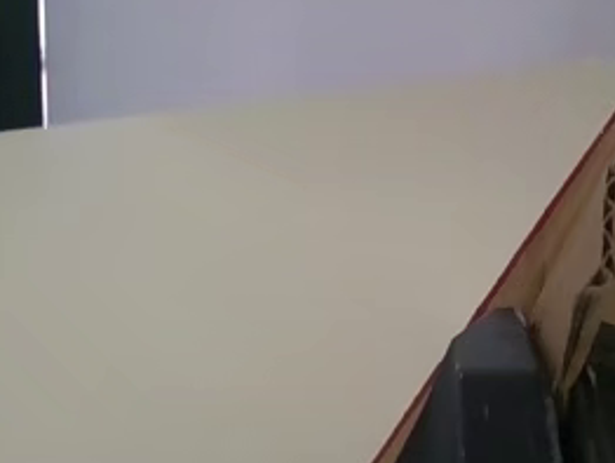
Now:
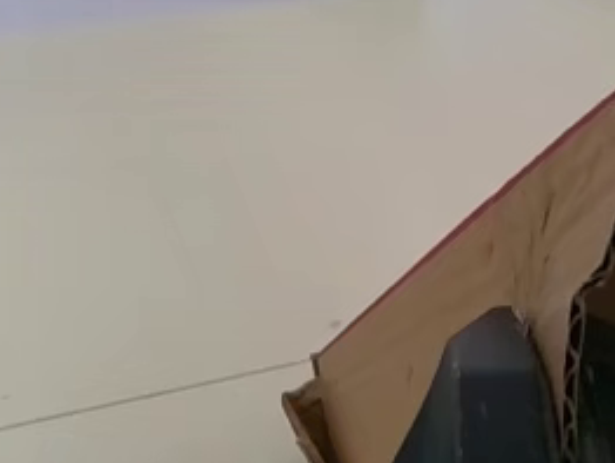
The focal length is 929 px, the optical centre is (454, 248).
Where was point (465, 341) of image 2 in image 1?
on the gripper
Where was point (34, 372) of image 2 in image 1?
out of view
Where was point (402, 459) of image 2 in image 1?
on the gripper
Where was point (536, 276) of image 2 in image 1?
moved
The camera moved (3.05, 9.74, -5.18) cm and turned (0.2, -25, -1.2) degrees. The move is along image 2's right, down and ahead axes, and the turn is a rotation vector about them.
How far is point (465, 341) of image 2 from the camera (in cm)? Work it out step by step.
Same point in image 1: it moves with the camera, so can't triangulate
Estimated depth ≈ 8.2 cm
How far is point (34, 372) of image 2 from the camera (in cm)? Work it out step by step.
Same point in image 1: out of view, so can't triangulate
Estimated depth ≈ 31.2 cm
